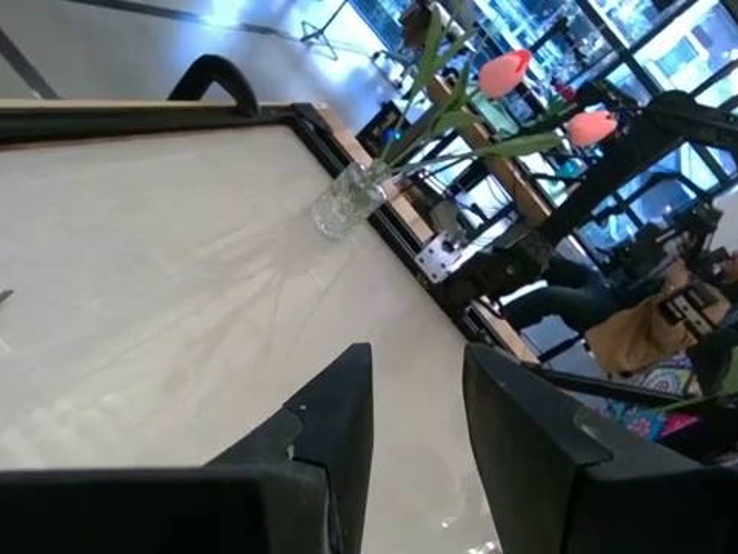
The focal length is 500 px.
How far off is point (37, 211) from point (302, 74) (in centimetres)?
313.3

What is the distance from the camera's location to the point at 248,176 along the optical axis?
59.0 cm

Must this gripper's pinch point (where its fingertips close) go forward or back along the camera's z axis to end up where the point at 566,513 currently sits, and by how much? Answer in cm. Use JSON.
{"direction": "back", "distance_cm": 4.9}

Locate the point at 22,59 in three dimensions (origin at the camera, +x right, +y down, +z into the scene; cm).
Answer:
(-112.1, -70.3, 160.9)

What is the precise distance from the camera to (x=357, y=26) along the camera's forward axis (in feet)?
13.829

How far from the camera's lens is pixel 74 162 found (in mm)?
416

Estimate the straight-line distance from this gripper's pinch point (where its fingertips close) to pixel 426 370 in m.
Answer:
0.520

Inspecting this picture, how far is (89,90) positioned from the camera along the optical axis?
175.8 cm

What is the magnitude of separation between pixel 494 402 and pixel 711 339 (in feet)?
1.859

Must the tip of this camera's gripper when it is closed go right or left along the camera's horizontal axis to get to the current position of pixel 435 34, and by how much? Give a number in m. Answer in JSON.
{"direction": "right", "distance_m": 0.062}

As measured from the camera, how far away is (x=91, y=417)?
308 mm

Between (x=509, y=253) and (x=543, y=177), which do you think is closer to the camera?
(x=509, y=253)

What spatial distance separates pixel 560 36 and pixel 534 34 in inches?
7.49

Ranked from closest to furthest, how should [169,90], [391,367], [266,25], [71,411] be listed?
[71,411], [391,367], [169,90], [266,25]

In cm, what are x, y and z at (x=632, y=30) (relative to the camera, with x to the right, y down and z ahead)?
(192.4, -180.1, 360.6)

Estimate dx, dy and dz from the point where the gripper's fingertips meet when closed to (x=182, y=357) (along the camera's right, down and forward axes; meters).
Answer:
(-0.154, 0.042, 0.271)

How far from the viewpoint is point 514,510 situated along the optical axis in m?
0.077

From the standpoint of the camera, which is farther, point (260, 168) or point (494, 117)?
point (494, 117)

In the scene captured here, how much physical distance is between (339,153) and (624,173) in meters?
0.406

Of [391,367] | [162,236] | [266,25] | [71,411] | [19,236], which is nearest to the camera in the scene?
[71,411]

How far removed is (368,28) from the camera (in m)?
4.211

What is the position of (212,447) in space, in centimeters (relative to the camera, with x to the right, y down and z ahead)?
(-11.2, 12.1, 35.4)

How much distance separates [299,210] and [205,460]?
1.156 ft

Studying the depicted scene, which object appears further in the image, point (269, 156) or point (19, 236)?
point (269, 156)

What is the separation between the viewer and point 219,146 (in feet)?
1.902

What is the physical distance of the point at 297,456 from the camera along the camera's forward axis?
0.199ft

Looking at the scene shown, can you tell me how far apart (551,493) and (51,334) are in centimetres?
34.3
